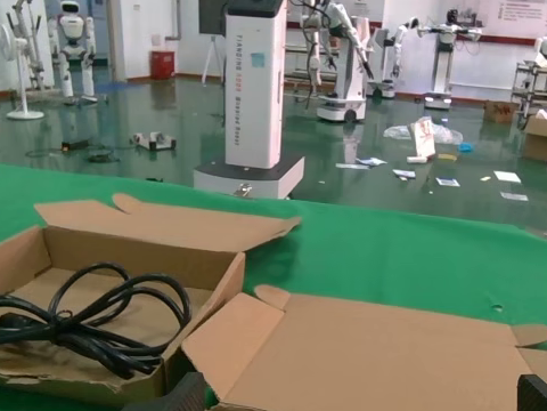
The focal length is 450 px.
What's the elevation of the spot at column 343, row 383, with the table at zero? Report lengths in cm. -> 4.5 cm.
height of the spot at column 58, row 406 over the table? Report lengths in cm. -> 0.0 cm.
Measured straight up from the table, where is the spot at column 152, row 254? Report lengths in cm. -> 3.5 cm.
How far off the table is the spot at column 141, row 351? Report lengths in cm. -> 3.1 cm.
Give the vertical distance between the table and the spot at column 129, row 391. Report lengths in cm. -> 3.8 cm.
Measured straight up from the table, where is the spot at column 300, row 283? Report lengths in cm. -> 0.0 cm.
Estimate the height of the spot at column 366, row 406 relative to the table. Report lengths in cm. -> 4.9 cm.
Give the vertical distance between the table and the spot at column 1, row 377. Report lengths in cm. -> 4.0 cm.
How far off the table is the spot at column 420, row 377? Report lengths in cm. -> 3.7 cm.
